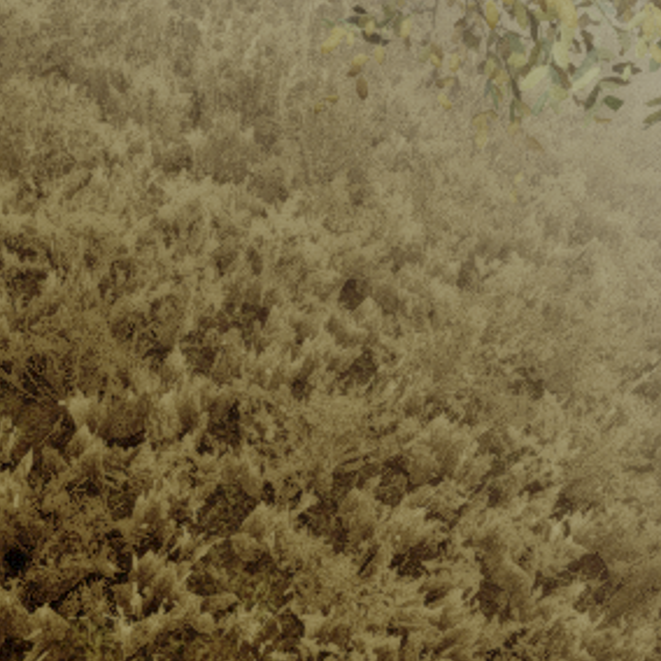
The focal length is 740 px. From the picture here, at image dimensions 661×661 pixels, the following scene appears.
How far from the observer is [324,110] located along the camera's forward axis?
5.83 metres

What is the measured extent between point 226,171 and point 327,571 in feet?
10.3

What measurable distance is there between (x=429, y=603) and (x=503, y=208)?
3.85 m

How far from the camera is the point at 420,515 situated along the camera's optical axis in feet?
12.1

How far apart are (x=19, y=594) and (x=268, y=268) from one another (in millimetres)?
2366

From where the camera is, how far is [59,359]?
360 cm

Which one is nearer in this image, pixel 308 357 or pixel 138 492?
pixel 138 492

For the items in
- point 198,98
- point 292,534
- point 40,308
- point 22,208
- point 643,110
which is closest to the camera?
point 292,534

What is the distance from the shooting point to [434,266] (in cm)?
544

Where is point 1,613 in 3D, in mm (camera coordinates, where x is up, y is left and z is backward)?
(-1079, 1211, -2921)

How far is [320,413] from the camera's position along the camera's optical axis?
3955 millimetres

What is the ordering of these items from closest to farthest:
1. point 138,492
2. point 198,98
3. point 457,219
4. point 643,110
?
point 138,492 < point 457,219 < point 198,98 < point 643,110

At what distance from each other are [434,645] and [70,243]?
8.97 feet

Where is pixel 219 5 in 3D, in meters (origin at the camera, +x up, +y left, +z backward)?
(2.34, 0.75, -6.08)

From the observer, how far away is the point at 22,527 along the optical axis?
3.33 m

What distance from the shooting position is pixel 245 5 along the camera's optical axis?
6.41 meters

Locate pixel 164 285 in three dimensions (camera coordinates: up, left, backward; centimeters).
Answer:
(20, 82, -410)

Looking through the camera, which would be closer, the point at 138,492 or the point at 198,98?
the point at 138,492

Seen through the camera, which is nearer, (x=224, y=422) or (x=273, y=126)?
(x=224, y=422)

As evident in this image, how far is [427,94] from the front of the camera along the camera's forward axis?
7012mm

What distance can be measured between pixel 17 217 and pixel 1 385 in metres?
0.81

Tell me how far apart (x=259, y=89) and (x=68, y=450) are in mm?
3069

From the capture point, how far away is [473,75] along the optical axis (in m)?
7.44
